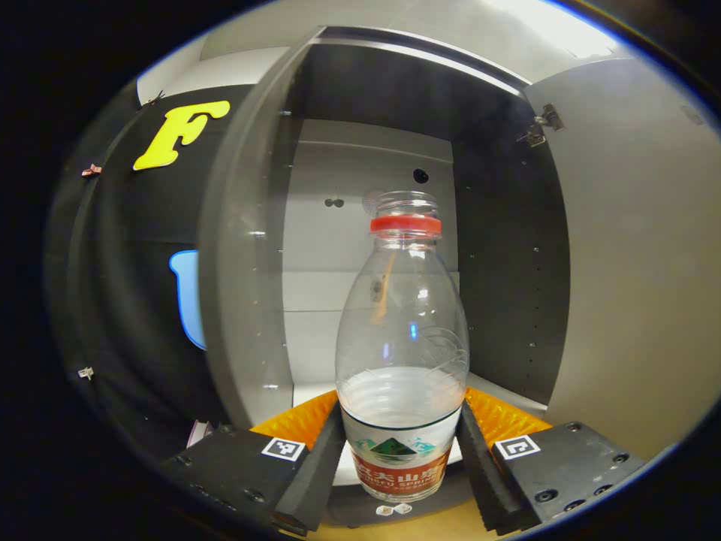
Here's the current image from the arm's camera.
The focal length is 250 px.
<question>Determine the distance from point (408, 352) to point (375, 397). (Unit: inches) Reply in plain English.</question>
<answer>The vector from point (408, 352) to point (375, 397) has a length of 1.0 in.</answer>
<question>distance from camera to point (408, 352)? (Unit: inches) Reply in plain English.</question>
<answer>The distance from the camera to point (408, 352) comes out to 3.2 in.</answer>
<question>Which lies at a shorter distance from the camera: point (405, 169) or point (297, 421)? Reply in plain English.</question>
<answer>Checking point (405, 169) against point (297, 421), the one with less depth is point (297, 421).</answer>
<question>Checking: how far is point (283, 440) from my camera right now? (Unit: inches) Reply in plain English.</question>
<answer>Point (283, 440) has a depth from the camera of 2.8 in.</answer>
